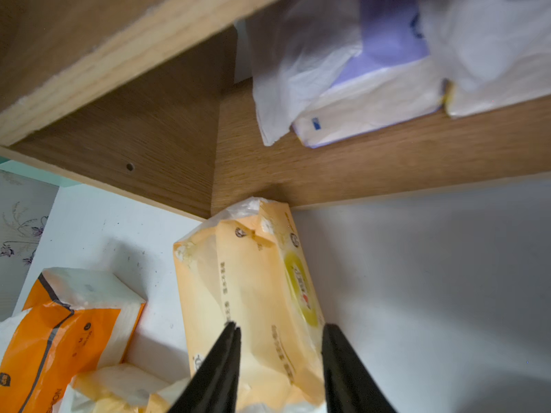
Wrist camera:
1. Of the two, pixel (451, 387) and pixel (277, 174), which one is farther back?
Pixel (277, 174).
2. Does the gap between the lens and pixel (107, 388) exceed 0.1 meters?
Yes.
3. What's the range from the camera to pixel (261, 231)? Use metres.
0.157 meters.
